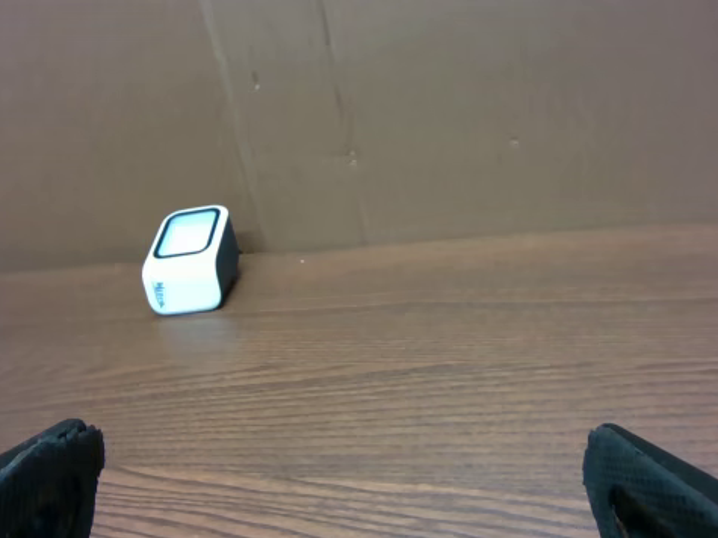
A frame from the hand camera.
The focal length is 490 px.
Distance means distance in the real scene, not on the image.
- Could you work out the distance between the spot at (x=136, y=513) and the spot at (x=315, y=343)?
- about 203mm
- How far is the spot at (x=135, y=475) from where the picture was taken?
- about 352mm
- Range to the spot at (x=365, y=511)?
- about 294mm
- How far does the camera sit from the spot at (x=136, y=513)?
- about 321mm
- what's the real distance the spot at (x=135, y=475) to the spot at (x=365, y=511)
- about 176mm
- How far does the spot at (x=315, y=343) lie from the point of view of this shot?
- about 469mm
- Distance of the spot at (x=674, y=401) from the lens?
- about 330mm
- Work out how far the spot at (x=384, y=242) is from the camera's viewpoint.
- about 664mm
